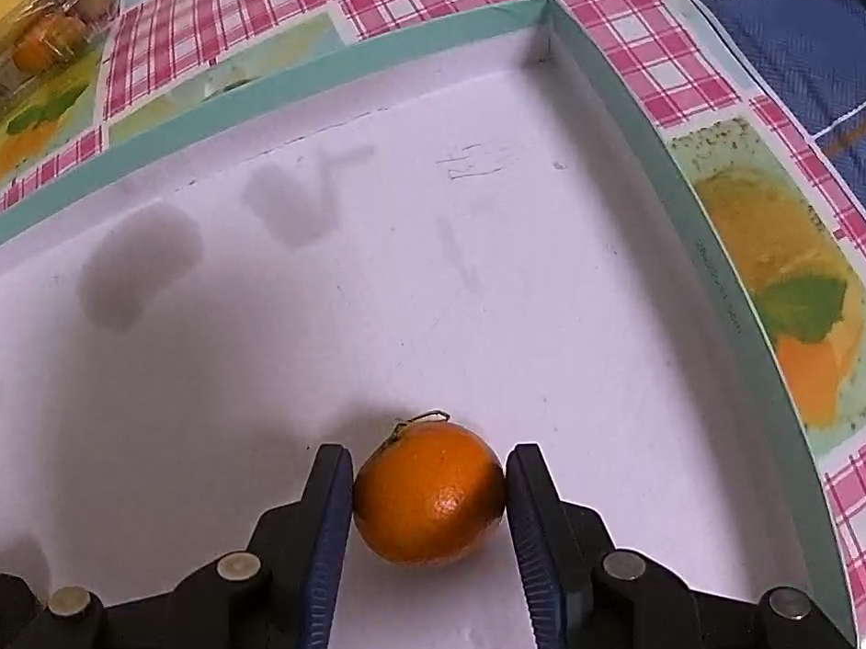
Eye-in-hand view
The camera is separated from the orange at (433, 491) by 11.3 cm.
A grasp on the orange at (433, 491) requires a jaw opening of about 3.0 cm.
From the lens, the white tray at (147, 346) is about 17.7 cm away.
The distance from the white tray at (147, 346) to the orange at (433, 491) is 11.9 cm.
